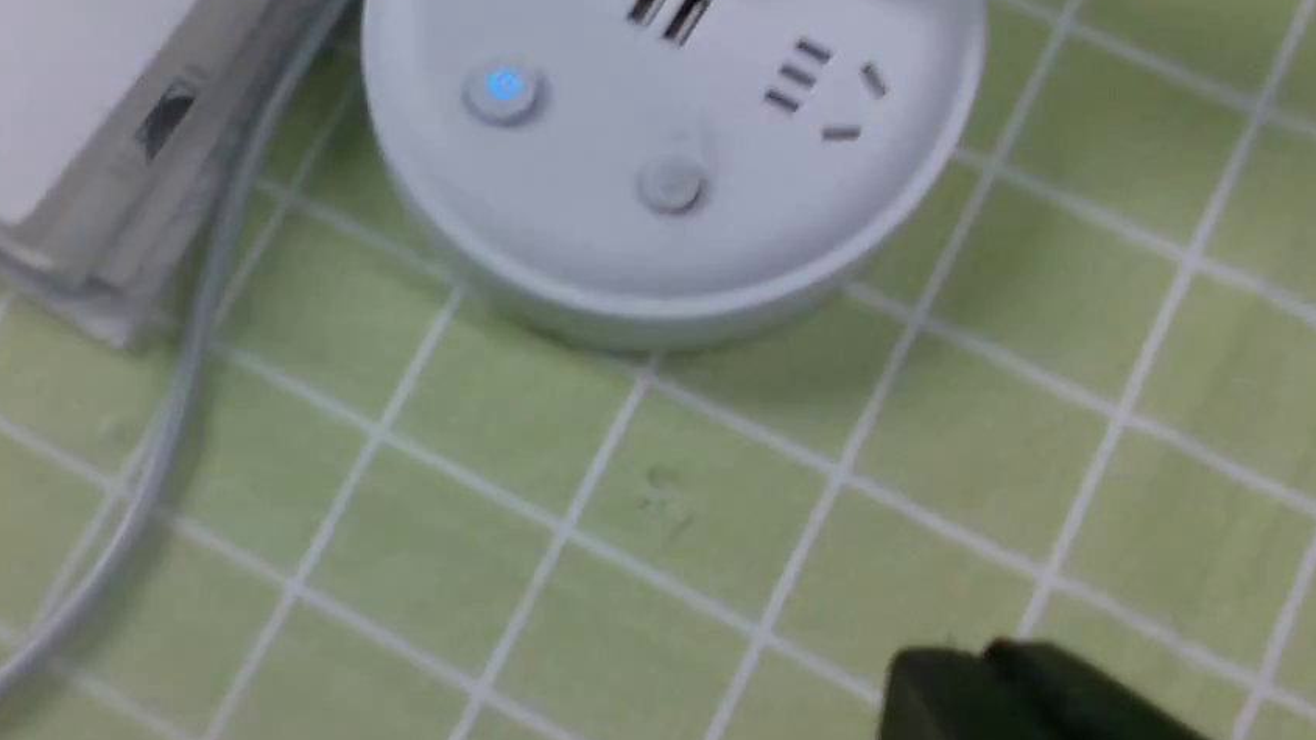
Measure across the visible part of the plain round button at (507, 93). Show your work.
True span ≈ 1.6 cm
Opposite edges: (464, 93), (541, 93)
Span in the image = 541 - 464 = 77 px
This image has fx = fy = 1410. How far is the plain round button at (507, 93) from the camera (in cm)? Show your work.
Distance = focal length * true span / span in the image = 1410 * 1.6 / 77 = 29.3 cm
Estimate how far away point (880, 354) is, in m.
0.32
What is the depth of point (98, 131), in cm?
30.0
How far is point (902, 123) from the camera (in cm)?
29.8
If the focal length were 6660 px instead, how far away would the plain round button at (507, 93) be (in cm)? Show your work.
Distance = focal length * true span / span in the image = 6660 * 1.6 / 77 = 138.4 cm
